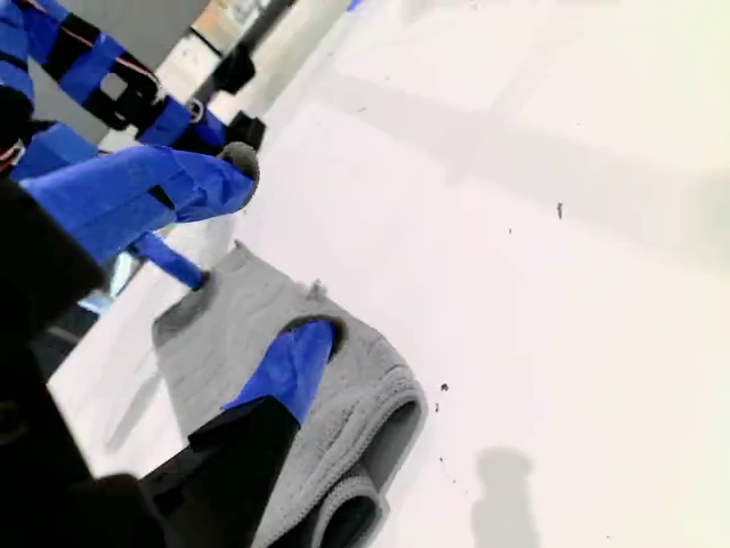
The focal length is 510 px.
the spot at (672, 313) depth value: 0.156 meters
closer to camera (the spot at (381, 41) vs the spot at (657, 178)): The spot at (657, 178)
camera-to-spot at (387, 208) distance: 0.300 meters
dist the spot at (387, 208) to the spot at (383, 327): 0.080 meters
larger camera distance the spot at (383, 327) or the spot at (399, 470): The spot at (383, 327)
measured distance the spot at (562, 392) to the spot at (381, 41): 0.347 meters
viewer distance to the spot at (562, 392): 0.171 meters
